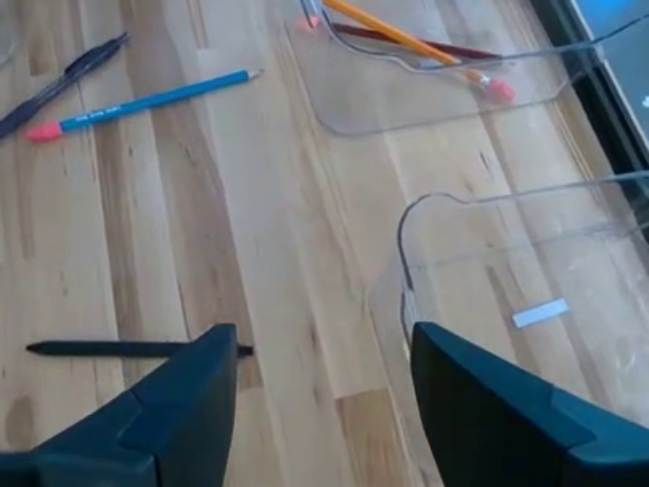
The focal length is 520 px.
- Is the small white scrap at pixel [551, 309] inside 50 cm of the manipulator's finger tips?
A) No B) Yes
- B)
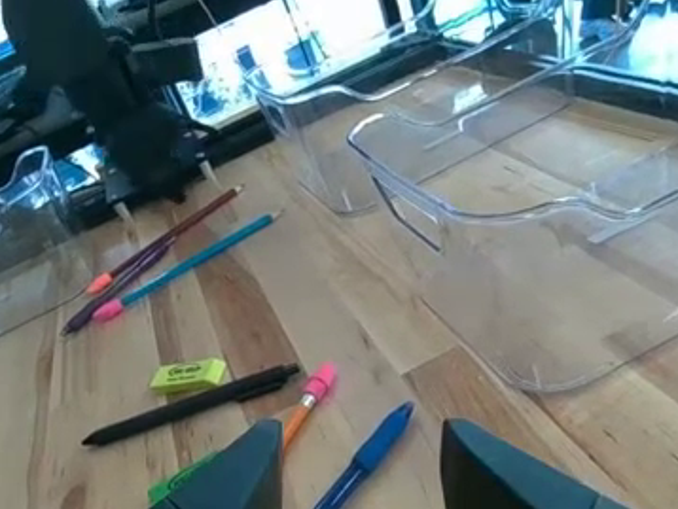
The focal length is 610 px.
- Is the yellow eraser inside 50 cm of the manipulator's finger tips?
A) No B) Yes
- B)
